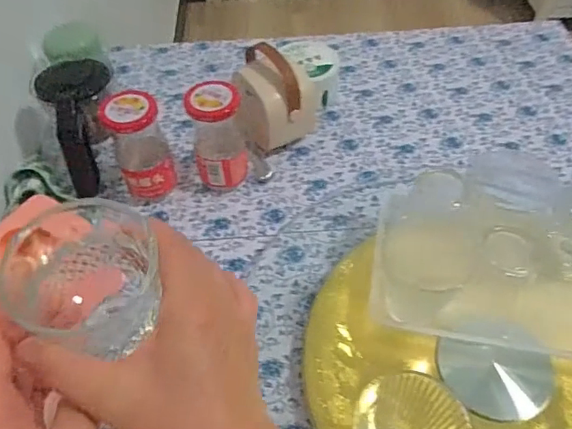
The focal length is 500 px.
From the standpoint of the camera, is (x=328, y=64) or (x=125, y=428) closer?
(x=125, y=428)

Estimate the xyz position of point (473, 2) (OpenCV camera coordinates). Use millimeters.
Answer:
(794, -898, 2105)

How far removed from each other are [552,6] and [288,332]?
1.889m

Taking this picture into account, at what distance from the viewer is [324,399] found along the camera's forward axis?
42.0 cm

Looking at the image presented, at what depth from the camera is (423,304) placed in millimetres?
453

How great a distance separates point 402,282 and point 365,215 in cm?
13.1

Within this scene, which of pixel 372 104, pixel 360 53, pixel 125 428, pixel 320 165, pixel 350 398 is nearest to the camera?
pixel 125 428

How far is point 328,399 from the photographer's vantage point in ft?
1.378

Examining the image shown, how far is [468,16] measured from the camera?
2133 mm

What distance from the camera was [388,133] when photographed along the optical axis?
0.664m

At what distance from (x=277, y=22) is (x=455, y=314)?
5.706ft

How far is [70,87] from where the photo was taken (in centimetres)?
53.3

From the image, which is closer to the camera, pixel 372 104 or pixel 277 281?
pixel 277 281

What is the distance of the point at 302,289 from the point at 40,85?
1.179ft

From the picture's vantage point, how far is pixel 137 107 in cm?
51.2

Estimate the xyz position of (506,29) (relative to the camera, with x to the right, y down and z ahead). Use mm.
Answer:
(366, -308, 825)

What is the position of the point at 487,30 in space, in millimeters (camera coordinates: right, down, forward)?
(337, -308, 831)

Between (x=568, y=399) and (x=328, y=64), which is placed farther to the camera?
(x=328, y=64)

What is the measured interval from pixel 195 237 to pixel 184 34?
5.154 feet

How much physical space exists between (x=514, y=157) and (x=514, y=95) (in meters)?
0.132

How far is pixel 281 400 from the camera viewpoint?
1.455ft

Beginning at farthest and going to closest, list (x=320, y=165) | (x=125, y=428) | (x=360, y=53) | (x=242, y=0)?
(x=242, y=0)
(x=360, y=53)
(x=320, y=165)
(x=125, y=428)

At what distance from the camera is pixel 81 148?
0.549 m
